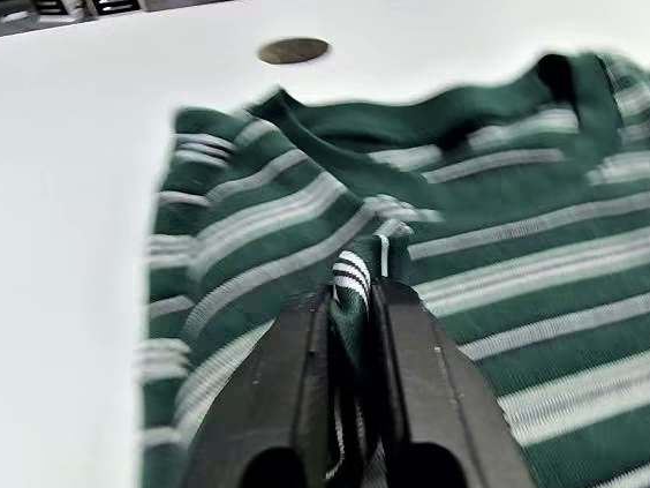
Need the closer of the spot at 535,179 and the spot at 499,238 to the camera. The spot at 499,238
So how far away from us is the spot at 281,126 in this picture (cm)? 18.3 centimetres
Compute the norm of the vector from the spot at 499,238 to the spot at 504,193. In cm, please. 2.9 centimetres
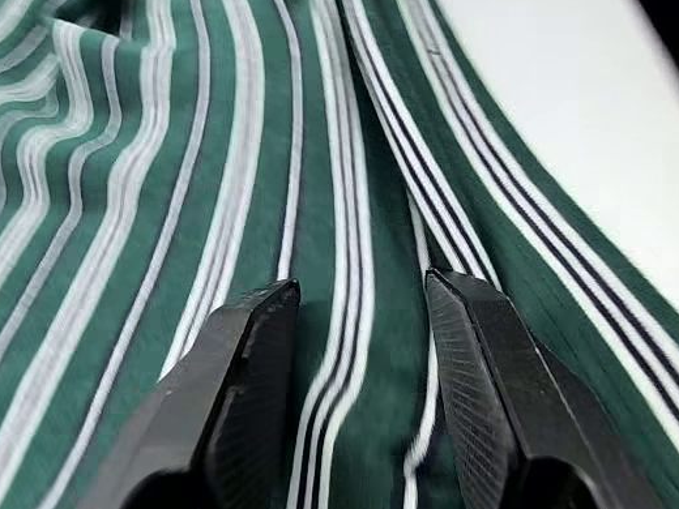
Need the closer of the spot at 524,355 and the spot at 260,68 to the camera. The spot at 524,355
So how far away from us is the spot at 31,346 in this picture (cm)? 10.8 centimetres
Compute the norm of the vector from the spot at 524,355 to the spot at 468,321. In cm, please. 1.0 centimetres
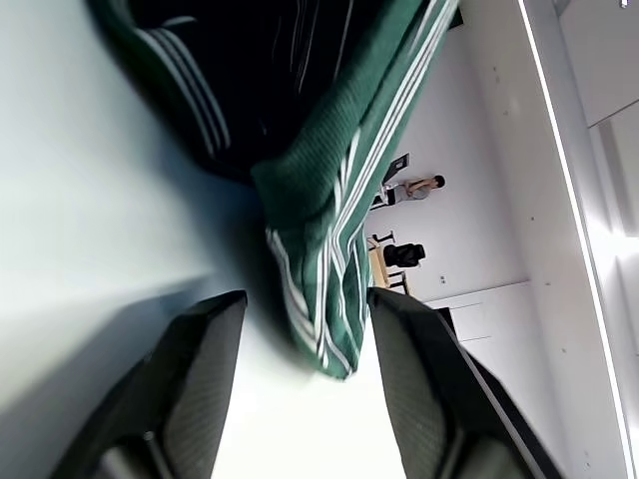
So how far away from us is the spot at 95,240 in this picture (cm)? 8.1 centimetres
Compute the norm of the vector from the spot at 94,313 to the spot at 309,343. In cm, please. 7.9 centimetres
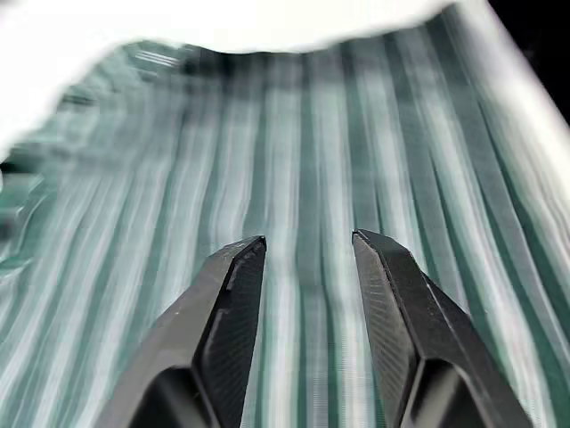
So how far away from us is the spot at 85,278 in this picture (cm)? 25.2 centimetres
Compute the norm of the vector from the spot at 337,240 to the spot at 85,278. In cm, please. 23.5 centimetres
